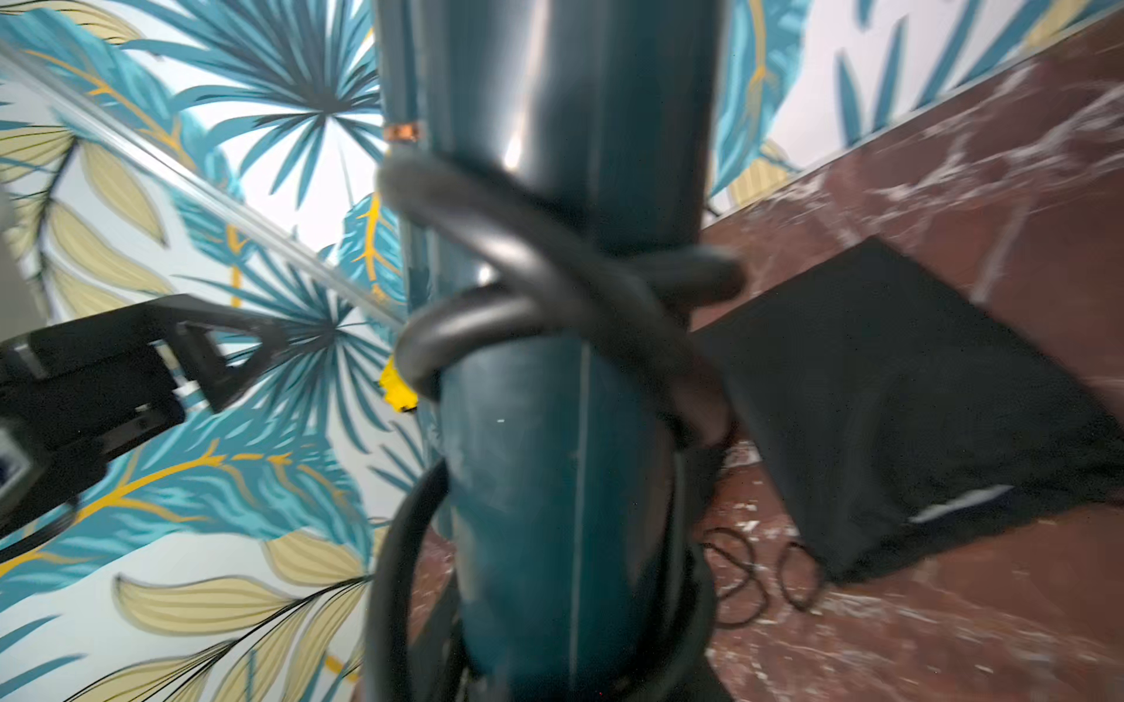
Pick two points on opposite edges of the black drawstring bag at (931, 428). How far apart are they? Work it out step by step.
Actual span ≈ 24.8 cm
Opposite edges: (843, 252), (985, 535)
Span in the image = √((985 - 843)² + (535 - 252)²) = 317 px
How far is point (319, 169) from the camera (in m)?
0.657
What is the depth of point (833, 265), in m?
0.404
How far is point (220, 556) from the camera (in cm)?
58.9
